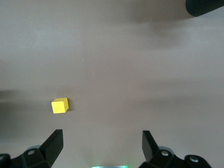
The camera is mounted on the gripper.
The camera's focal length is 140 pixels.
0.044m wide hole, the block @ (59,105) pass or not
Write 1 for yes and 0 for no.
0

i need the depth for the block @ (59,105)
Close to 538mm.

